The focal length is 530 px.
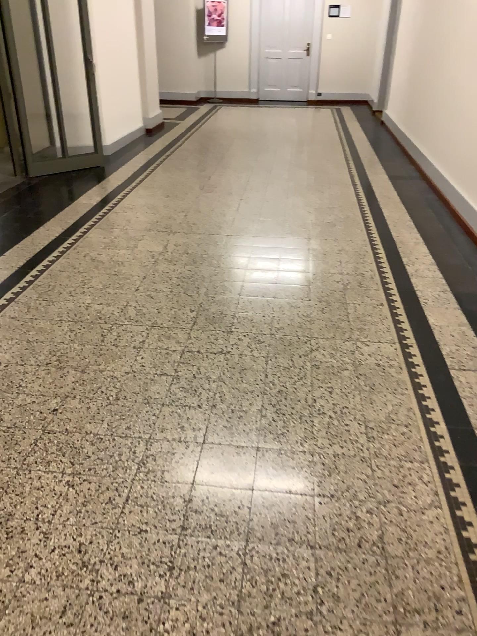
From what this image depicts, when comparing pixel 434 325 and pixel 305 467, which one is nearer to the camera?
pixel 305 467

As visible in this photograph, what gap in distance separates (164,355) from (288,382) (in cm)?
59

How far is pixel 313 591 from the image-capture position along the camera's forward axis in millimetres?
1425

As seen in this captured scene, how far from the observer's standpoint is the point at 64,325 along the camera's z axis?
269cm

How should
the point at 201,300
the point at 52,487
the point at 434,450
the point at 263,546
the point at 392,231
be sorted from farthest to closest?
the point at 392,231 → the point at 201,300 → the point at 434,450 → the point at 52,487 → the point at 263,546

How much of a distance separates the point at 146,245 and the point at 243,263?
0.73m

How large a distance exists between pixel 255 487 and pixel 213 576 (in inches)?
13.6

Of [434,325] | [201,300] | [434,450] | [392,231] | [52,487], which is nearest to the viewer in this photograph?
[52,487]

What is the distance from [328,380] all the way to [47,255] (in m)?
2.15

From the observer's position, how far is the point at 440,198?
15.0 ft

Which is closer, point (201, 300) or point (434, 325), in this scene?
point (434, 325)

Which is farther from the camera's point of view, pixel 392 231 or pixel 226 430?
pixel 392 231

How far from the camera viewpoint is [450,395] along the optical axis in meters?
2.19

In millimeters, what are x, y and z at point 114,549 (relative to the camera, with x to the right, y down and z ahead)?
(-357, 690, 1534)

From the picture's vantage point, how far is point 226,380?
229 cm

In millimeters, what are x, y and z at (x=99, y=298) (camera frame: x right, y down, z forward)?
(-774, -73, 2967)

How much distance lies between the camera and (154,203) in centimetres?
450

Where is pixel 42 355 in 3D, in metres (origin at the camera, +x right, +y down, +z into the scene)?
(-0.90, 0.20, 2.45)

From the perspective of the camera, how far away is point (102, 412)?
209cm

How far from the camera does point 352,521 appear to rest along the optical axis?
64.2 inches

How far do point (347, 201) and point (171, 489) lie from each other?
3462 millimetres

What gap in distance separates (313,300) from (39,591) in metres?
1.97

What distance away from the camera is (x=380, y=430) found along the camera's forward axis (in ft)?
6.59
